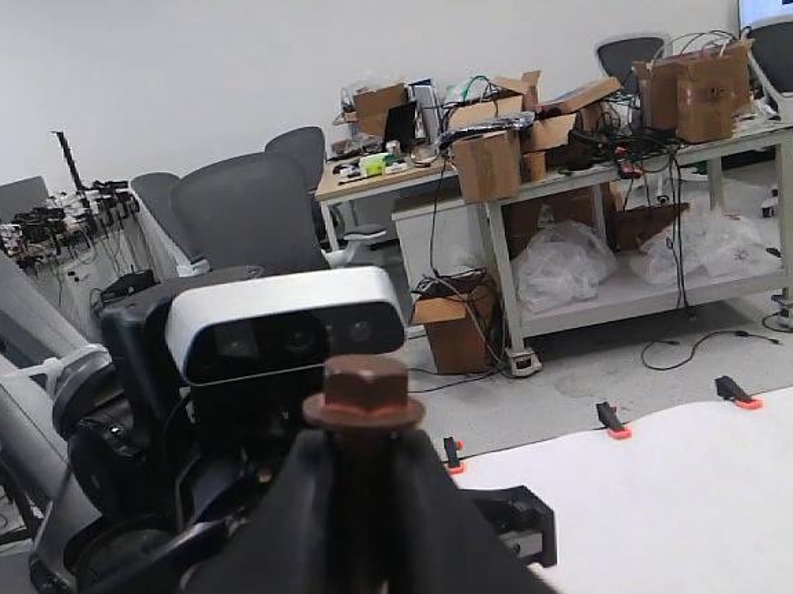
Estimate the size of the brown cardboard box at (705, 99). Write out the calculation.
True size ≈ 25.3 cm
Opposite edges: (704, 141), (706, 58)
Size in pixels = √((706 - 704)² + (141 - 58)²) = 83 px
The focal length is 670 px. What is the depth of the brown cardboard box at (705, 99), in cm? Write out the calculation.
Distance = focal length · true size / size in pixels = 670 · 25.3 / 83 = 204.2 cm
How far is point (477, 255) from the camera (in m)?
2.80
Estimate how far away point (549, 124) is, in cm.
228.7
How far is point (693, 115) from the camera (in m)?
2.18
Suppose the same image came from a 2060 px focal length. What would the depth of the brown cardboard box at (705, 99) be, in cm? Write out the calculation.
Distance = focal length · true size / size in pixels = 2060 · 25.3 / 83 = 627.9 cm
